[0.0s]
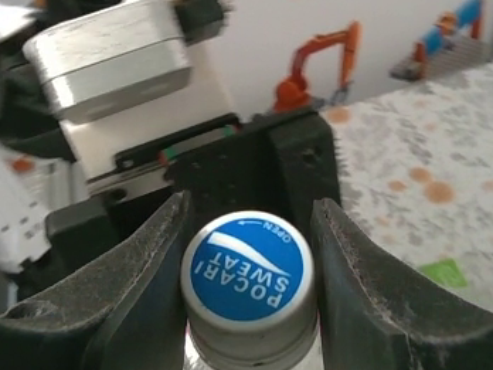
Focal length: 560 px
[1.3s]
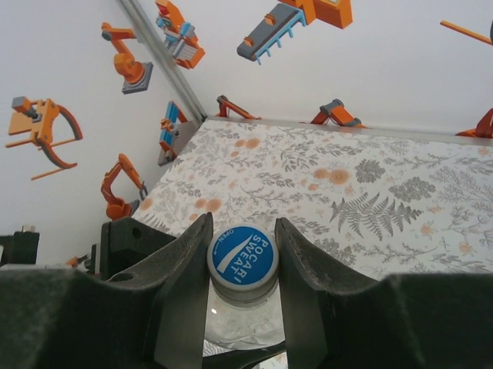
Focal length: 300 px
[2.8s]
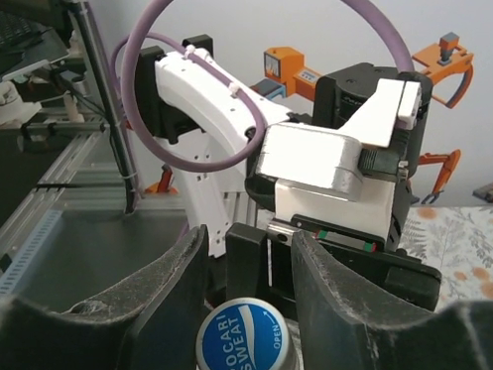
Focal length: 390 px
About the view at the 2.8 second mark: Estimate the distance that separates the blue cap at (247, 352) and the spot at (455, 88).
80.7 centimetres
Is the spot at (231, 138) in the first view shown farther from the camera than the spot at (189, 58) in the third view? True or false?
false
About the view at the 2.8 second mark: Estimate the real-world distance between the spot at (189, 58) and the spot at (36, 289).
59.1 centimetres
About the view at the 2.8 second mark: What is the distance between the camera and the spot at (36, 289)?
76.1 centimetres
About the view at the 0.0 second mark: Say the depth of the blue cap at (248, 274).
12.0 centimetres
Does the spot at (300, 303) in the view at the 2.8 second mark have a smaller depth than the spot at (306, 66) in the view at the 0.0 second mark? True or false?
true
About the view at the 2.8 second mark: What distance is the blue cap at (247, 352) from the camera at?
11.3 centimetres
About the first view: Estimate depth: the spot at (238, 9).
80.5 centimetres
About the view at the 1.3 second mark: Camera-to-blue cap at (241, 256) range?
12.1 centimetres
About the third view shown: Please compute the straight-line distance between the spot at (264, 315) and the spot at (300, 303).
1.2 centimetres
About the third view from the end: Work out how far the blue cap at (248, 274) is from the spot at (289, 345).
1.7 centimetres
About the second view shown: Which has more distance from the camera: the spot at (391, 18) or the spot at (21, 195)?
the spot at (21, 195)
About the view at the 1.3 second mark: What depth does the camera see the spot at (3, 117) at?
60.7 centimetres
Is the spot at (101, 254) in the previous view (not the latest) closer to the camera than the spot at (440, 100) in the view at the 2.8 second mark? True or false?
true
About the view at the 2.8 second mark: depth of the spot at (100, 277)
77.5 centimetres
